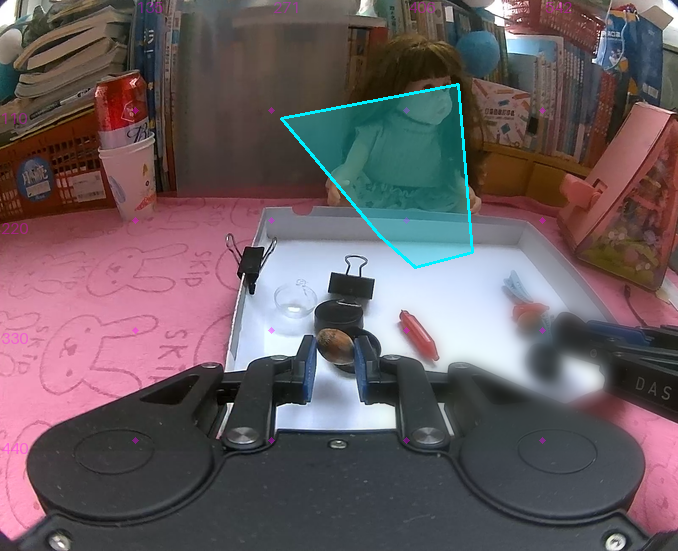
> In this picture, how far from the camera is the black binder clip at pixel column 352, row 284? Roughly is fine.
That's 0.23 meters.
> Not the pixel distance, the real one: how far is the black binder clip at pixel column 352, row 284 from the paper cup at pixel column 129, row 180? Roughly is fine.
0.30 meters
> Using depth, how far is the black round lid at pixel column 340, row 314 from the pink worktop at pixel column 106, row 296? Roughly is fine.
Around 0.21 meters, point to point.
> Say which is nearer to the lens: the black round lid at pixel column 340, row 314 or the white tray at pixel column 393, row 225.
That's the black round lid.
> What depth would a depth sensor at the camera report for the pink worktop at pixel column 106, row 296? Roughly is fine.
Around 0.22 meters.
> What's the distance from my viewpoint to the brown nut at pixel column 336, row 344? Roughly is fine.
It's roughly 0.15 meters from the lens.
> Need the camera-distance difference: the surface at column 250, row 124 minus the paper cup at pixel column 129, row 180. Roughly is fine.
Estimated 0.07 meters.
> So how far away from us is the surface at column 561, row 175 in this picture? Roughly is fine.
The depth is 0.44 meters.
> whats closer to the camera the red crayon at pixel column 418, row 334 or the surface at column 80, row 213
The red crayon at pixel column 418, row 334 is in front.
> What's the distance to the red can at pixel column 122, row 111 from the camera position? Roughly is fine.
0.26 meters or so.
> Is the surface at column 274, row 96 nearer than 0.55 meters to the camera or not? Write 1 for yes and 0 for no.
1
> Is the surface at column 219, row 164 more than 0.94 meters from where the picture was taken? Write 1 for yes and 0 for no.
0
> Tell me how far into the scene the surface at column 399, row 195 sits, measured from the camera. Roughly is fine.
About 0.38 meters.
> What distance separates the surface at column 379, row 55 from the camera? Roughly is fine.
Looks like 0.29 meters.
